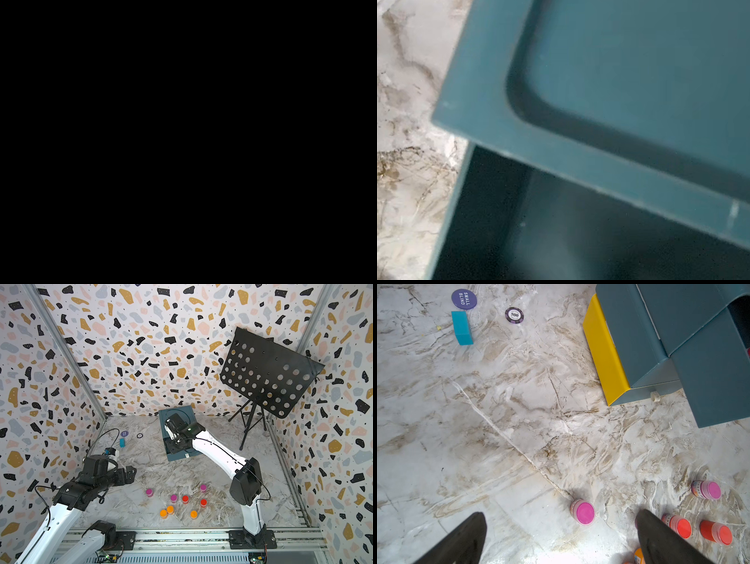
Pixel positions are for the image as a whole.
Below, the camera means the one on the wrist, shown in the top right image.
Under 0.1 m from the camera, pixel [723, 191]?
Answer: Yes
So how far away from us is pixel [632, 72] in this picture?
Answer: Approximately 6.7 cm.
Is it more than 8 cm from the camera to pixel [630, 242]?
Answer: Yes
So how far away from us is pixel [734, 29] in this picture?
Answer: Pixel [734, 29] sits about 6.5 cm away.
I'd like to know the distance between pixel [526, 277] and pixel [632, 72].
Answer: Straight line: 8.8 cm.
